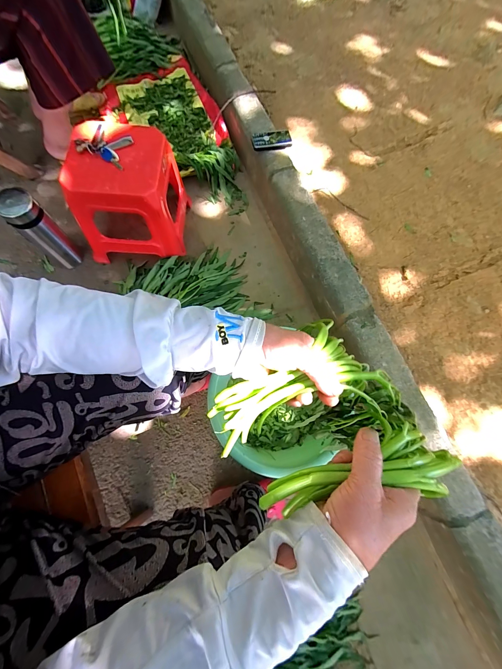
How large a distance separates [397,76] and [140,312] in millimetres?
1495

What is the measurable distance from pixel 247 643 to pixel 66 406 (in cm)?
25.5

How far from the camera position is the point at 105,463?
2.101ft

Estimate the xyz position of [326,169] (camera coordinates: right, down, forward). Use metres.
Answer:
(0.255, -0.556, 0.909)

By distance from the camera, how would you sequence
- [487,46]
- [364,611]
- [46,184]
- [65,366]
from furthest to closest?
[487,46] → [46,184] → [364,611] → [65,366]

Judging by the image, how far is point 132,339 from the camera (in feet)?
0.774

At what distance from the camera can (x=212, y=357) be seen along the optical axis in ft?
0.836

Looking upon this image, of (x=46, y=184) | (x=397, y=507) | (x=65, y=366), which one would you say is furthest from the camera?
(x=46, y=184)

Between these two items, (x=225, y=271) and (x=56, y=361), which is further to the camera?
(x=225, y=271)

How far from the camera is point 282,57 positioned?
3.484 feet

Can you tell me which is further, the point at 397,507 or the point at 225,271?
the point at 225,271

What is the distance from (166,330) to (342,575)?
23.0cm

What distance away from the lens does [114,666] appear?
16.2 centimetres

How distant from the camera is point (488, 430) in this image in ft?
2.164

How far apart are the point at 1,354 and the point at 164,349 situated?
12.9 centimetres

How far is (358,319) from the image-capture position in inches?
26.30

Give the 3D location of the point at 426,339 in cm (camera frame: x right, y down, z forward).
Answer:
(48.9, 1.7, 73.4)

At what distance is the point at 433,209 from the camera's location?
2.913 feet

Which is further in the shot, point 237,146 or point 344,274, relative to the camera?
point 237,146

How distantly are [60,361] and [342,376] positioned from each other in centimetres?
27.6

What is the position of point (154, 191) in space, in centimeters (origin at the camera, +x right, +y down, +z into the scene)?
(-23.2, -34.0, 63.2)

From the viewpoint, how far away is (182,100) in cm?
100.4

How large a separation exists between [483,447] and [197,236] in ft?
3.274
